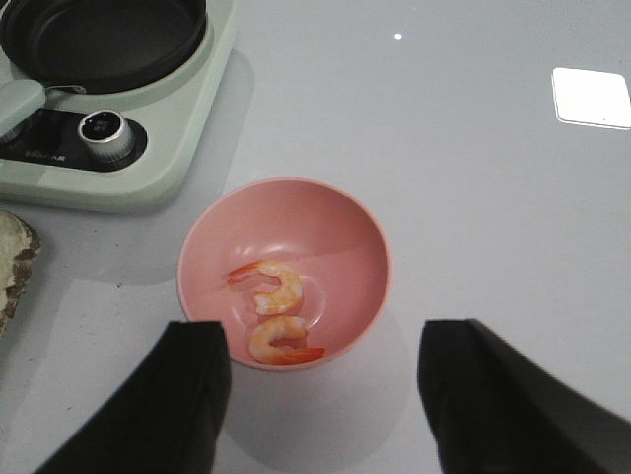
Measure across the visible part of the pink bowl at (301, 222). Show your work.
Real size ≈ 13.0 cm
Edges: (212, 205), (359, 337)
Size in the image = √((359 - 212)² + (337 - 205)²) = 198 px
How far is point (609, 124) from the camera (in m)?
0.449
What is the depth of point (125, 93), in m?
0.379
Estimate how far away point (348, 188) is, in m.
0.410
